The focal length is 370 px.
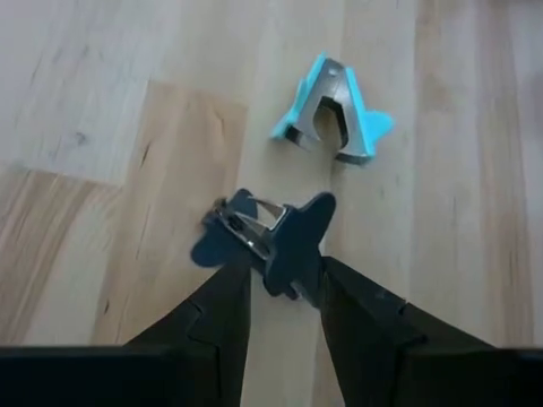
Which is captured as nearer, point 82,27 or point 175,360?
point 175,360

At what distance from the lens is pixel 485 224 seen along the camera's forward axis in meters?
0.239

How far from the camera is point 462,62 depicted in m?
0.270

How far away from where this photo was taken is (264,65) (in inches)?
8.09

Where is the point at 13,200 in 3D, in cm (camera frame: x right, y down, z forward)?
(-10.5, -0.1, 14.2)

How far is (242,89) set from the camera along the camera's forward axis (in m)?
0.196

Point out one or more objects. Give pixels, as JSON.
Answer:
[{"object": "light blue staple remover", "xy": [332, 110]}, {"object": "dark blue staple remover", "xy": [266, 235]}]

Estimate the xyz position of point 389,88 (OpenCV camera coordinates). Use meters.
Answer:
(0.074, -0.073, 0.236)

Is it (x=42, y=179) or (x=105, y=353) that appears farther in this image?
(x=42, y=179)

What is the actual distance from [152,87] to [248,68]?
5.4 cm

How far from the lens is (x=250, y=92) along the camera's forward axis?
197 millimetres

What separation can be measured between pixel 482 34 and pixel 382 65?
0.109m

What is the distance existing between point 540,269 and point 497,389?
0.256 meters

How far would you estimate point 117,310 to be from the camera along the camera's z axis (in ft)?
0.476

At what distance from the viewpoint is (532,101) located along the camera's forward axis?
28.7 centimetres

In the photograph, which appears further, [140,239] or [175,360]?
[140,239]

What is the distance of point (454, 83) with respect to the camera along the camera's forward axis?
26.1 centimetres

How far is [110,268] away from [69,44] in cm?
11.0
